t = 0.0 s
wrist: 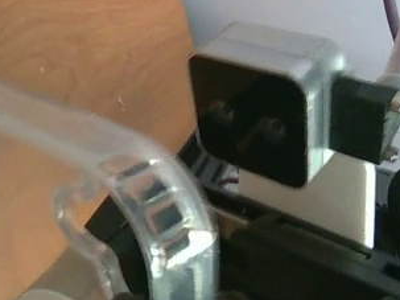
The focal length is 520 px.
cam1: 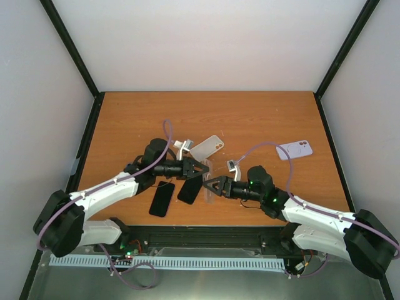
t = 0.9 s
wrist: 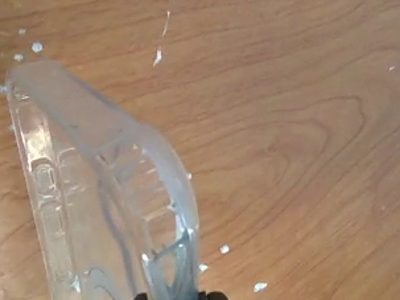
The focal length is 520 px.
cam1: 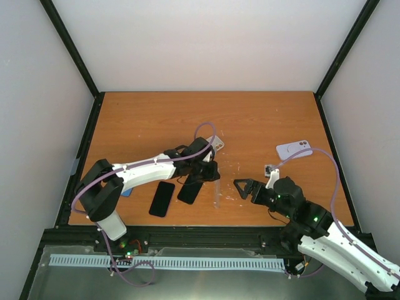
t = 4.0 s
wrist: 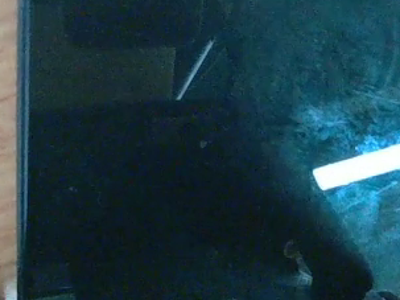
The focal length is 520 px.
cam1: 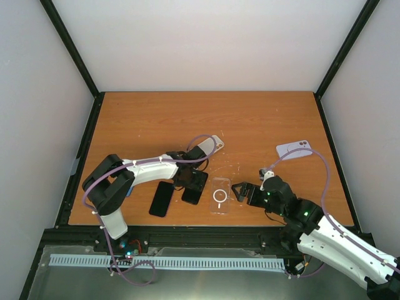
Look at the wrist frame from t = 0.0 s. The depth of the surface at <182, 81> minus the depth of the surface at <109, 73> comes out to 16 cm.
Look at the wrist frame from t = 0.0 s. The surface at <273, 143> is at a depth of 16 cm.
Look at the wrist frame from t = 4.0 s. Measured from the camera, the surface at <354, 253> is 10 cm away.
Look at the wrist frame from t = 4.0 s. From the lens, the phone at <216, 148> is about 9 cm away.
